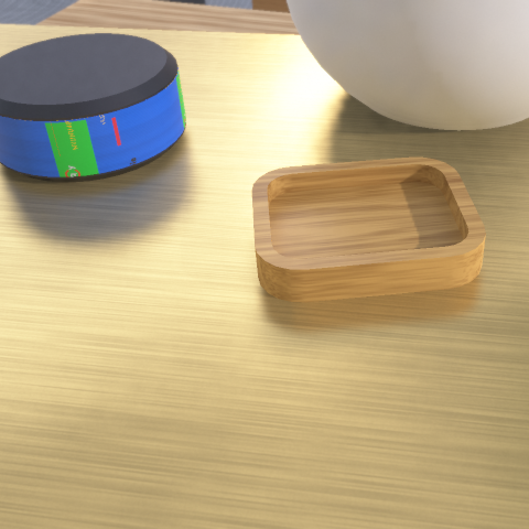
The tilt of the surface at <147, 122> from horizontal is 90 degrees.
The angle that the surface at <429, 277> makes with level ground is 90 degrees.
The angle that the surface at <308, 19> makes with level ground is 79 degrees.
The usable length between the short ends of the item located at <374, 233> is 67 mm.
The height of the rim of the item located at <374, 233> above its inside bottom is 8 mm.
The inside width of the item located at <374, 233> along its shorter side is 55 mm.
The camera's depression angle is 37 degrees.
